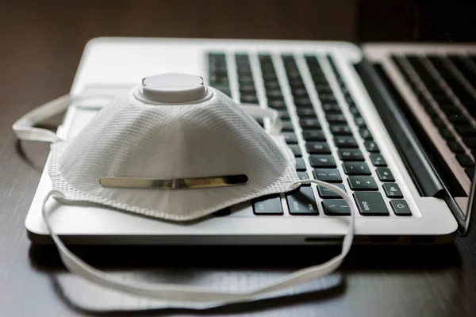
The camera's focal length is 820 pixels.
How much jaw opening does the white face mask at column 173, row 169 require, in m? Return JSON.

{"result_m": 0.114}

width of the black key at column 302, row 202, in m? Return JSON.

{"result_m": 0.016}

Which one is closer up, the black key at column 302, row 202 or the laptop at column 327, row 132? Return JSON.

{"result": "black key"}

